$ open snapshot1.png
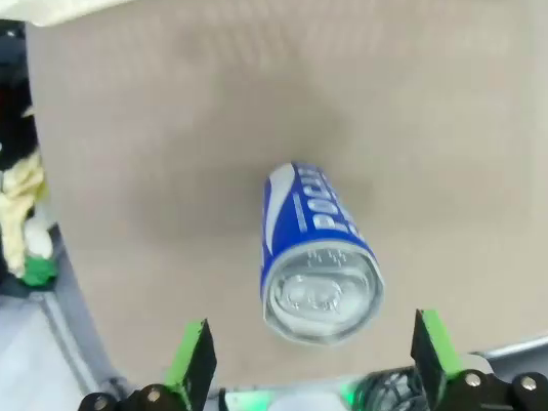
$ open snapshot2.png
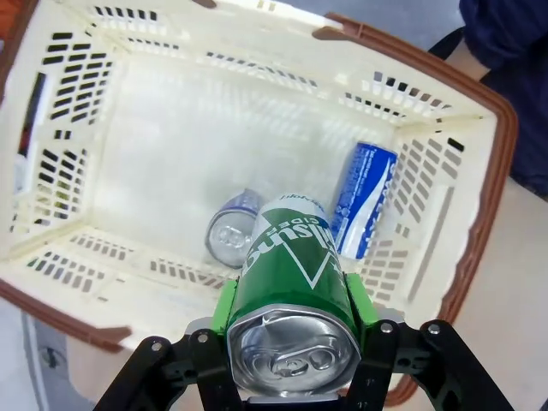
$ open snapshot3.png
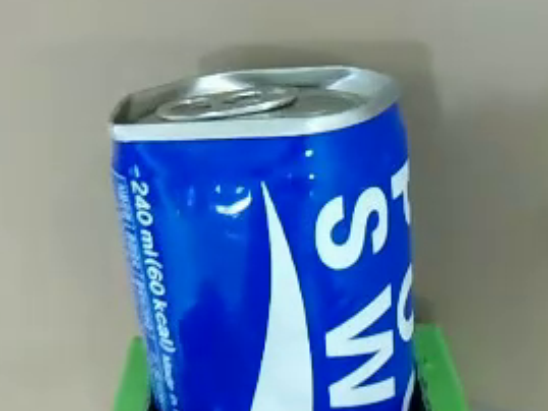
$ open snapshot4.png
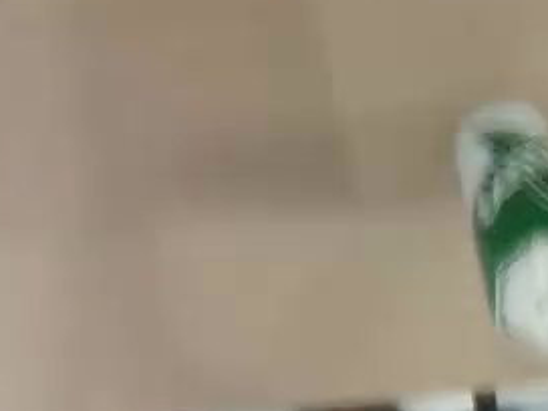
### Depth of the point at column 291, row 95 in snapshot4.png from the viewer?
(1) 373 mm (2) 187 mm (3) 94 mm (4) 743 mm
(1) 373 mm

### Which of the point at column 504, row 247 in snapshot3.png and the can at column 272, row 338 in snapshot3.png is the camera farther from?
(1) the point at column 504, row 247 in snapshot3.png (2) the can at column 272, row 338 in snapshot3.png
(1) the point at column 504, row 247 in snapshot3.png

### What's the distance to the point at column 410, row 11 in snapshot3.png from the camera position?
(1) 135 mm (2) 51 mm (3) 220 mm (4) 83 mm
(1) 135 mm

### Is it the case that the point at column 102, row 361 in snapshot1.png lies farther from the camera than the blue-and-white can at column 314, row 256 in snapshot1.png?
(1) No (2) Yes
(2) Yes

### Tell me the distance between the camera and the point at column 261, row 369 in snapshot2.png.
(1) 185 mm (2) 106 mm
(2) 106 mm

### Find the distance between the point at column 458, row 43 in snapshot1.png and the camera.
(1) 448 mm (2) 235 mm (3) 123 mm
(2) 235 mm

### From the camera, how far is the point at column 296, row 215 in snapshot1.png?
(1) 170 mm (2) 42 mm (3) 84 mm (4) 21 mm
(1) 170 mm

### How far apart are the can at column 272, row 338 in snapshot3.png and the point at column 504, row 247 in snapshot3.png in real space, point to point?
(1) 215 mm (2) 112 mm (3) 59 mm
(3) 59 mm

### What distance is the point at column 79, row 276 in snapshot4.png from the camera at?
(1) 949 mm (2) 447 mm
(2) 447 mm

